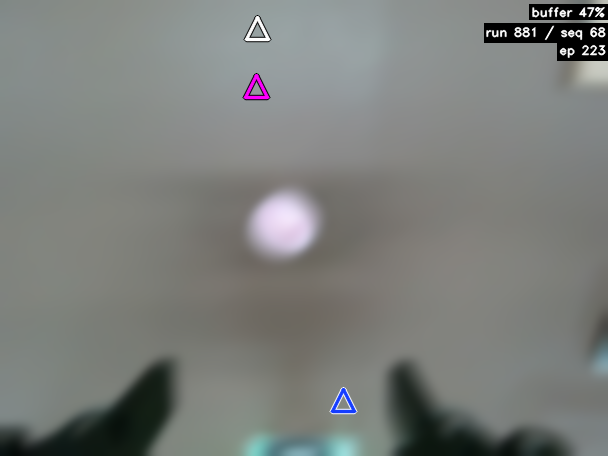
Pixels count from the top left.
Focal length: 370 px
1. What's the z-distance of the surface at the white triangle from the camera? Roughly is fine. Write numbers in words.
Forty-four centimetres.
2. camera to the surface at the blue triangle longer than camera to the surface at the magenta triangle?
Yes.
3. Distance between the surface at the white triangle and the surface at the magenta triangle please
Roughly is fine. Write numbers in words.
Seven centimetres.
